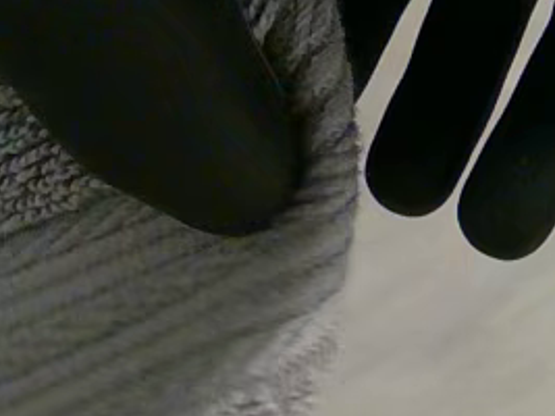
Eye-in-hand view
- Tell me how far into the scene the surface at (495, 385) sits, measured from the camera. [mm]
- 398 mm
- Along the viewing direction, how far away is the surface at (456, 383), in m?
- 0.399 m
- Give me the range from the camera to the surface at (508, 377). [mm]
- 398 mm
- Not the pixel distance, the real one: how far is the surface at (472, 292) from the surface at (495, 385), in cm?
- 4.9 cm
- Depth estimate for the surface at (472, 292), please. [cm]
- 39.9 cm
